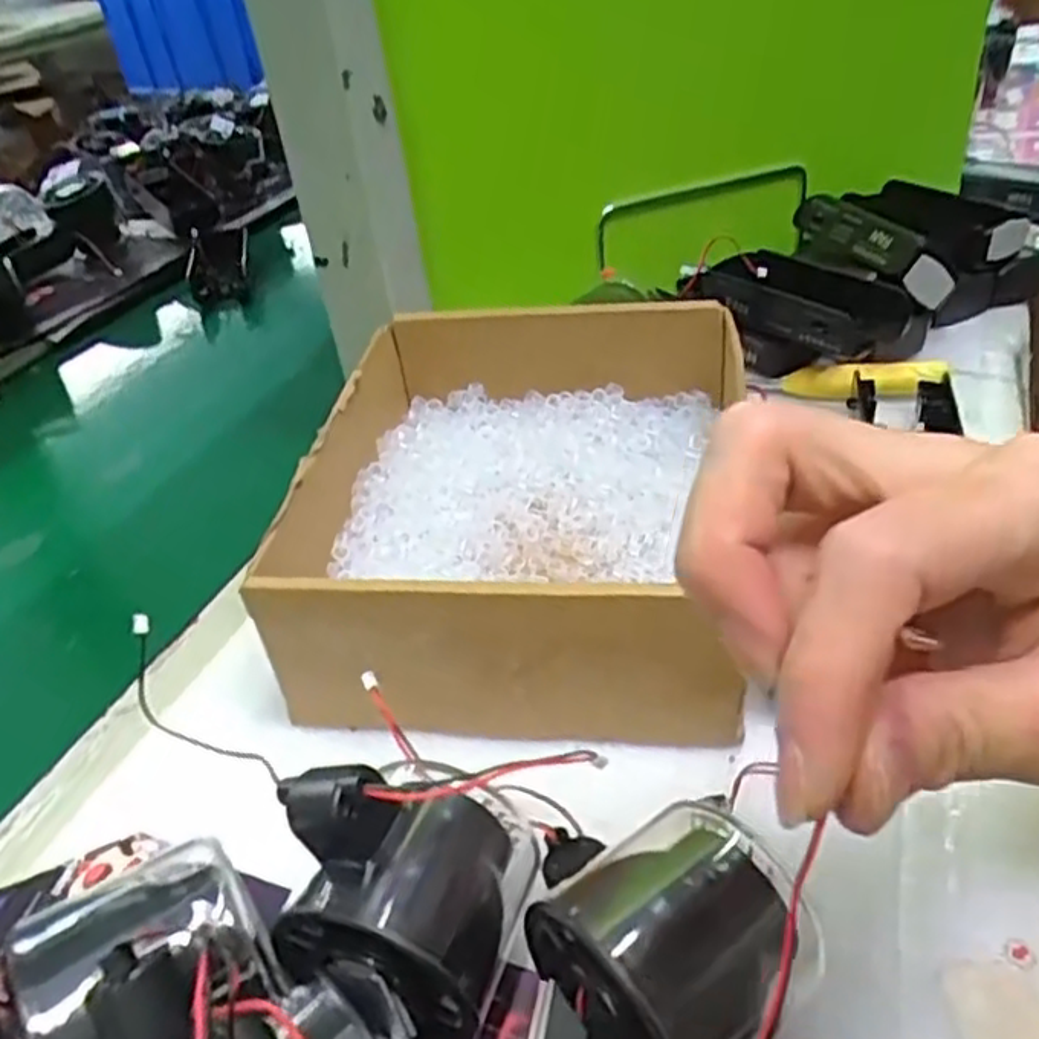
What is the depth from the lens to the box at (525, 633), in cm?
38.6
